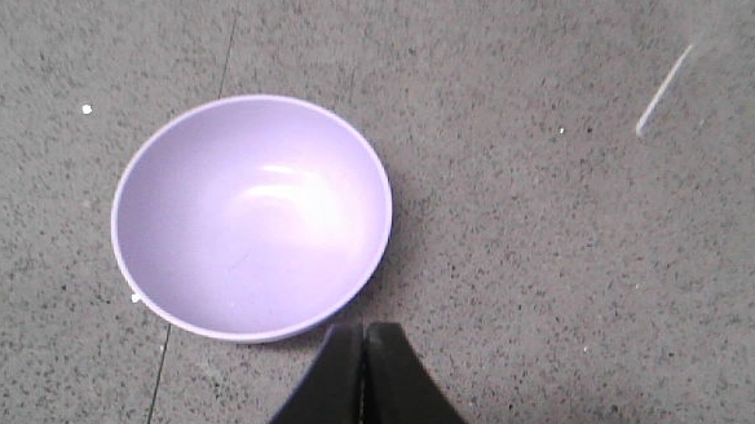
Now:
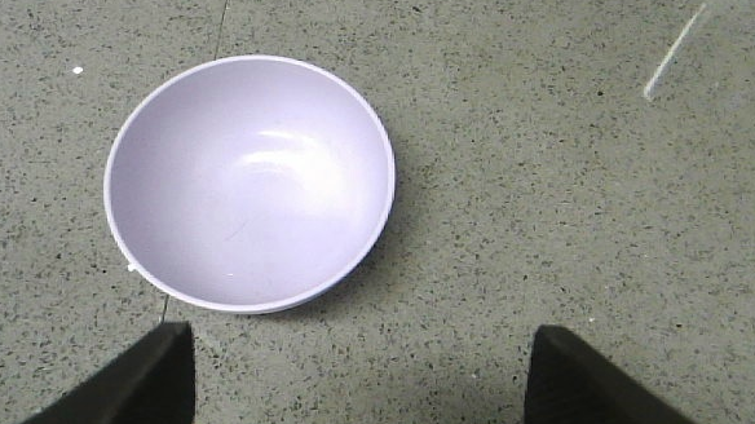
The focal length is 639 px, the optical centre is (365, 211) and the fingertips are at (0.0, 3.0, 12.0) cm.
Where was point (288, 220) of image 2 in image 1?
[289, 251]
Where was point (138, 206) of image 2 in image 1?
[143, 238]
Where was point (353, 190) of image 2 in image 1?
[352, 222]
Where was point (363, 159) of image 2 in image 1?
[361, 193]
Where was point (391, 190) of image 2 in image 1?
[388, 223]
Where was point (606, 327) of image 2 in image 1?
[600, 356]
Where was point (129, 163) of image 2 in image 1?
[135, 197]
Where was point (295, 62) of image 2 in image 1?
[296, 102]
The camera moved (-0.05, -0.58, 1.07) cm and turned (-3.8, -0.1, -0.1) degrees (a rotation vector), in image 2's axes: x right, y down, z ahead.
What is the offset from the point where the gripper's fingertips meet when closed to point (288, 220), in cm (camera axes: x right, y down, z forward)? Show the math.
Same point in image 1: (289, 251)
Lens distortion: small, but the shift is too small to rely on once the turn is undone
Depth by eye ≈ 34.0 cm
Right of the camera = (x - centre x) * depth / focal length = (288 - 365) * 34.0 / 639 = -4.1 cm
Down from the camera = (y - centre y) * depth / focal length = (220 - 211) * 34.0 / 639 = 0.5 cm
From the fingertips = (right, down, depth) - fingertips = (-4.1, 0.5, 34.0) - (0.0, 3.0, 12.0) = (-4.1, -2.5, 22.0) cm
Would closing now pinch that exact spot? no
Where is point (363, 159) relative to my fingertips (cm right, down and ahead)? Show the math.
Same point in image 1: (361, 193)
Lens distortion: small
Corrected for the turn = (361, 193) rotated by (3.8, 0.1, 0.1) degrees = (362, 150)
Parallax in y = 150 - 159 = -9 px, too small to triangulate
Depth by eye ≈ 32.1 cm
Right of the camera = (x - centre x) * depth / focal length = (363 - 365) * 32.1 / 639 = -0.1 cm
Down from the camera = (y - centre y) * depth / focal length = (159 - 211) * 32.1 / 639 = -2.6 cm
From the fingertips = (right, down, depth) - fingertips = (-0.1, -2.6, 32.1) - (0.0, 3.0, 12.0) = (-0.1, -5.6, 20.1) cm
Would closing now pinch that exact spot? no
